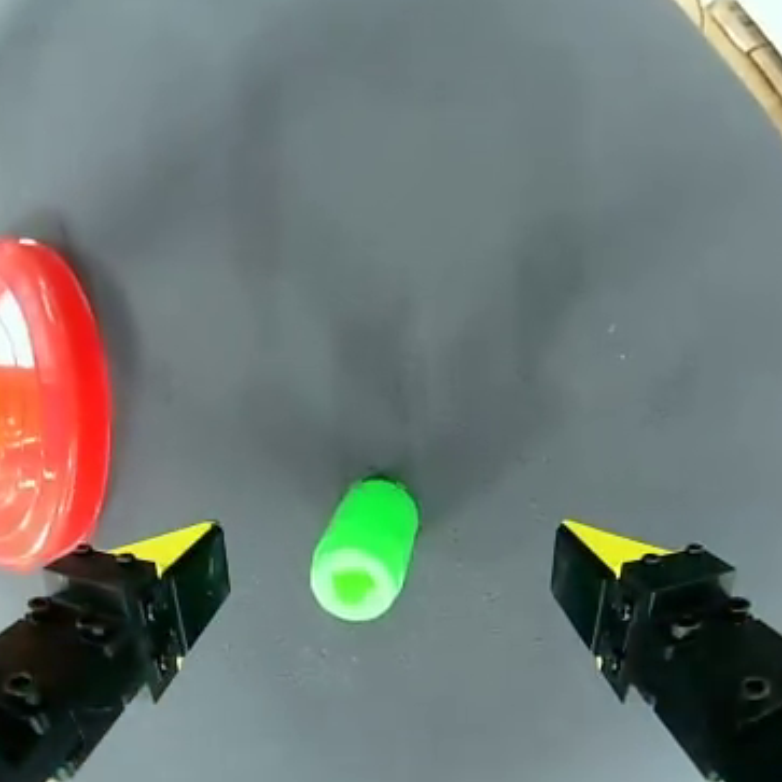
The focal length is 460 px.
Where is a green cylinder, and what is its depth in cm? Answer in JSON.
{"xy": [360, 550], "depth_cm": 10.8}
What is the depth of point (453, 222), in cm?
15.5
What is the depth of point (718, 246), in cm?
14.5
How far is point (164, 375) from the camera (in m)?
0.167
